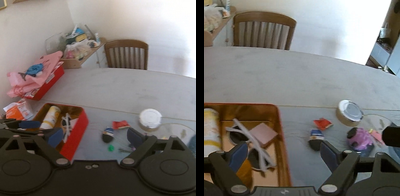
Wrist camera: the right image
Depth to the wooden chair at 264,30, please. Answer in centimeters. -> 106.9 cm
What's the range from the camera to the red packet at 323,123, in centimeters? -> 34.5 cm
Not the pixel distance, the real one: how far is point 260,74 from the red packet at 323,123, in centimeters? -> 24.3 cm
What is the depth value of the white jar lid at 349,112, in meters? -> 0.393 m
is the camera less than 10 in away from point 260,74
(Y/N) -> N
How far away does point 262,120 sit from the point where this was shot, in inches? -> 12.6 in
